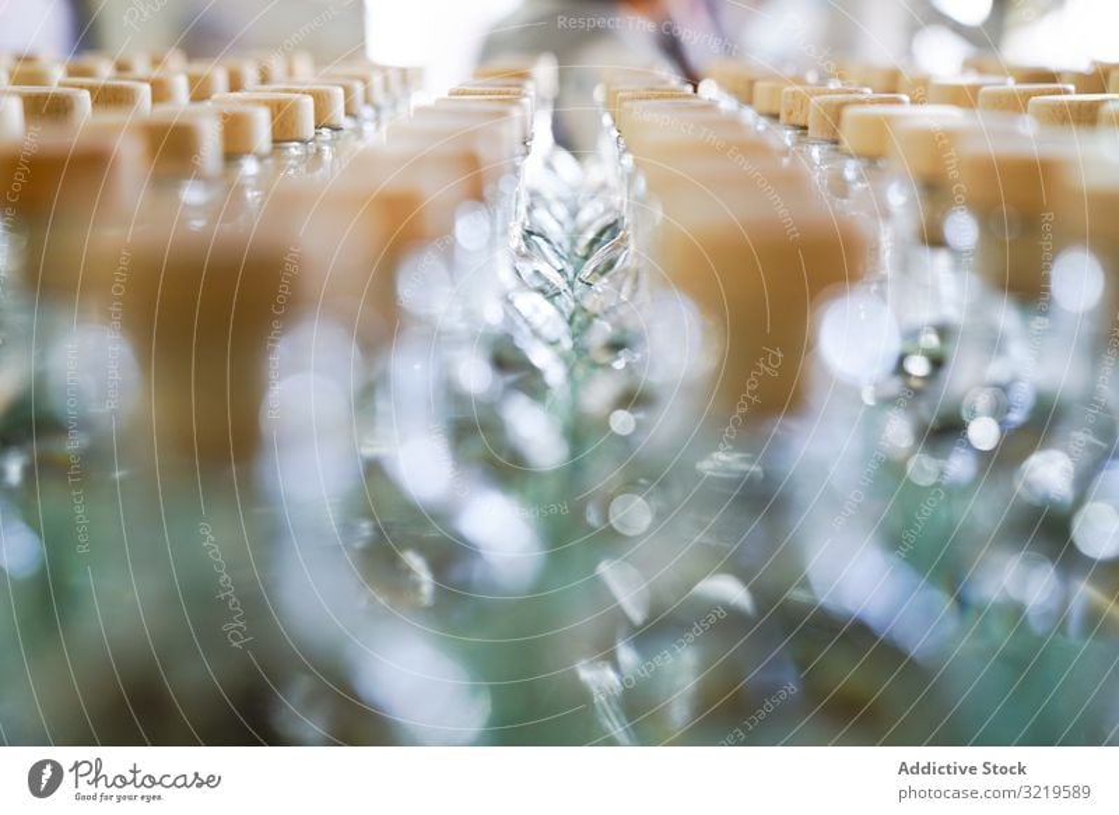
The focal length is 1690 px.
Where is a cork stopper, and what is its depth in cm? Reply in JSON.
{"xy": [210, 333], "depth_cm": 28.0}
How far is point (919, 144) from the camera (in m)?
0.327
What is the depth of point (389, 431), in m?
0.311
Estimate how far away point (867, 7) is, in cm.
27.8
